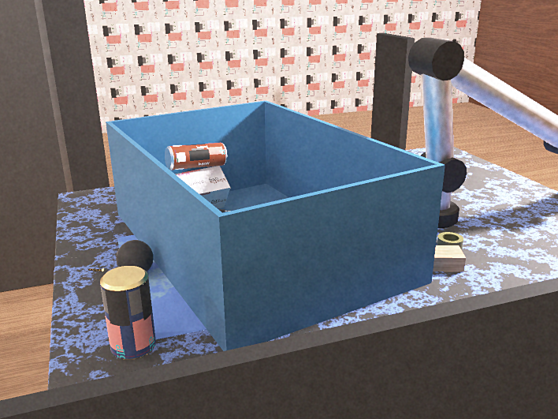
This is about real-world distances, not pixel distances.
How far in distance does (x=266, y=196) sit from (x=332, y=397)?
0.887m

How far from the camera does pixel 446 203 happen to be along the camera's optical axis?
1.183 m

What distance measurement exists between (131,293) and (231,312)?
0.460 feet

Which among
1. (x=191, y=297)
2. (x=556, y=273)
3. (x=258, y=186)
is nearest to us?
(x=191, y=297)

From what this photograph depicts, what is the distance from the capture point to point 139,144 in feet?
4.033

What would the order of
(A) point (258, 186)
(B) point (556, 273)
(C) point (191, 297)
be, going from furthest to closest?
(A) point (258, 186) → (B) point (556, 273) → (C) point (191, 297)

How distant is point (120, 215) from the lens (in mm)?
1245

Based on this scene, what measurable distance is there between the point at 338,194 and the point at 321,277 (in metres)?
0.133

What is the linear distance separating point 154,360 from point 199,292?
121mm

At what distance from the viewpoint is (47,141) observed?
6.486ft

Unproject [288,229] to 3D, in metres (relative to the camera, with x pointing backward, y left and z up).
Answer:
(-0.769, -0.013, -0.028)

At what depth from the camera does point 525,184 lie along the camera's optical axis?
4.672 ft

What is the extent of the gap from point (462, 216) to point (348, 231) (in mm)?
512

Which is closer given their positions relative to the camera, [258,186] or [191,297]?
[191,297]

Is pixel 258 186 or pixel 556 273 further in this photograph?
pixel 258 186

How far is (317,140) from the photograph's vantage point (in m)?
1.184

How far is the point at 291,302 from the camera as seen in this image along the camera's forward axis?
82.0 centimetres

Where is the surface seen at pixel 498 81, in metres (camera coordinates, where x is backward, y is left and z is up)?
(-1.099, -0.438, 0.255)

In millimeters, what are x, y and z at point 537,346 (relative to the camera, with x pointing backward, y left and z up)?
(-562, -264, -139)

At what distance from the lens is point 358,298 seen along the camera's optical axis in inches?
35.09

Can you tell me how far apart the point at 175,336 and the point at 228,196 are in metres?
0.569

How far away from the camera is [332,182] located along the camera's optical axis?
1.164 m
